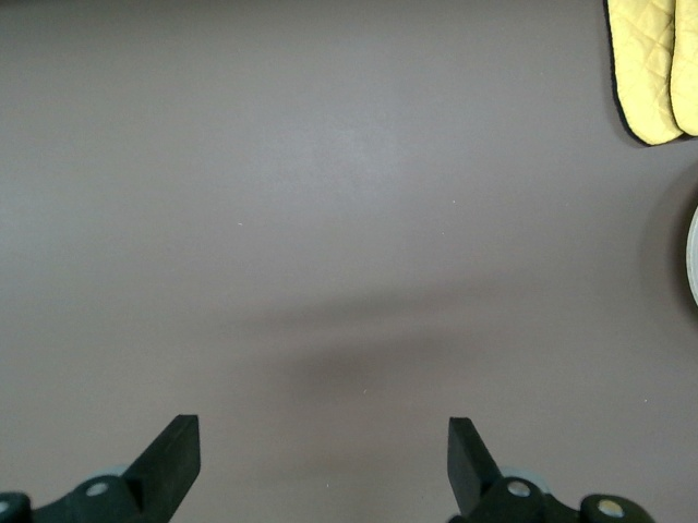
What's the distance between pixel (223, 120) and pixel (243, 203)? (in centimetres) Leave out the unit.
10.8
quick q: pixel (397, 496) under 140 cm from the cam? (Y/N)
Y
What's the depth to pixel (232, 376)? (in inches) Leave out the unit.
22.8
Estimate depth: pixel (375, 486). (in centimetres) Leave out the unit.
59.6
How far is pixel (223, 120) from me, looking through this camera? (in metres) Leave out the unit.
0.538
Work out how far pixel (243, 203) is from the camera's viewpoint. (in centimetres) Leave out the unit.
55.1
